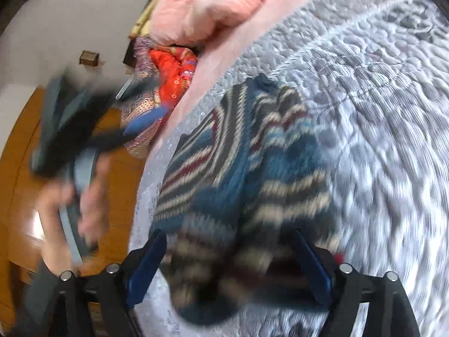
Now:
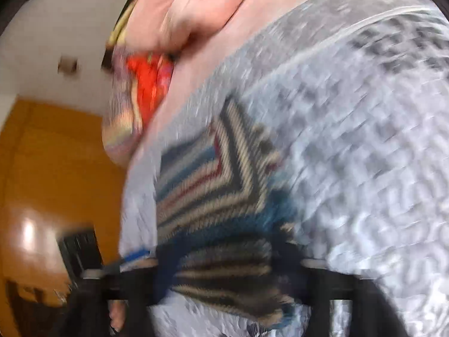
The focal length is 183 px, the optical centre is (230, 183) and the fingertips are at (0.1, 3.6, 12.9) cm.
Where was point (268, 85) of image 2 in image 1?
[302, 58]
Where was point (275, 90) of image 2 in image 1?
[310, 62]
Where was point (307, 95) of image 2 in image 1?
[346, 64]
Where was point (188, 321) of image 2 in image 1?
[194, 326]
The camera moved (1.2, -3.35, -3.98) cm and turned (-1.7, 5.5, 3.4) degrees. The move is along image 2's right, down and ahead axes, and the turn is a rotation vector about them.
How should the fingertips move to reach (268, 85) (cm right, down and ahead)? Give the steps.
In image 1: (302, 58)
Lens distortion: too large to triangulate
Depth by eye ~ 22.0 cm
Right of the camera ~ 5.3 cm
Down from the camera ~ -13.5 cm
From the fingertips = (right, down, depth) - fingertips = (5.3, -13.5, 22.0) - (0.1, 3.6, 12.9) = (5.2, -17.1, 9.1) cm
Between the fingers? no
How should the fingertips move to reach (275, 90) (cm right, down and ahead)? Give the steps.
In image 1: (310, 62)
Lens distortion: too large to triangulate
Depth by eye ~ 20.9 cm
Right of the camera ~ 5.8 cm
Down from the camera ~ -12.0 cm
From the fingertips = (right, down, depth) - fingertips = (5.8, -12.0, 20.9) - (0.1, 3.6, 12.9) = (5.7, -15.6, 8.0) cm
Between the fingers? no
